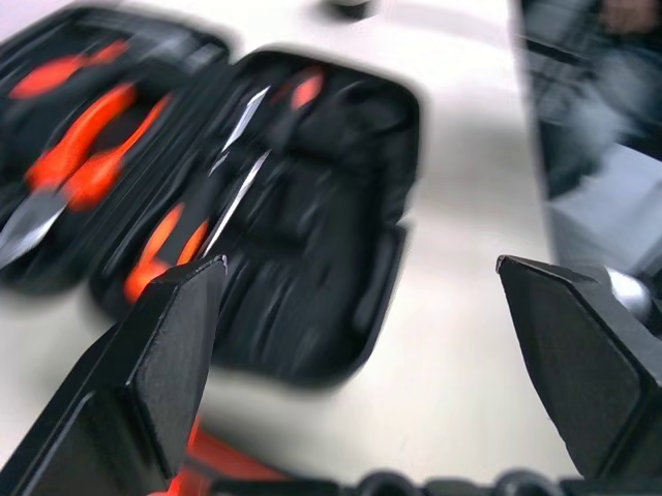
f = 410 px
Input: Work out how far point 336,382 is from the camera's viewpoint. In m, please. Tell me briefly.
Output: Close to 0.178 m.
Input: Compare the depth of point 318,243 and point 554,314. Which is farther? Tell me briefly.
Output: It's point 318,243.
Input: What depth does the camera see point 300,84 at, in m? Tell me briefly.
Output: Around 0.299 m.
Input: Quick sanity check: point 94,359 more than 0.09 m out from the camera? Yes or no?
Output: no
Input: What distance is point 389,312 from the camera at, in m? Tell me briefly.
Output: 0.225 m or so.
Input: So how far is point 554,314 from point 94,359, in m? Tell me briefly.
Output: Roughly 0.081 m in a straight line.
Input: Camera distance of point 183,225, in m? Tell me briefly.
Output: I'd estimate 0.213 m.
Input: How distant is point 183,225 from point 318,243, in m? Tell me briefly.
Output: It comes to 0.072 m.
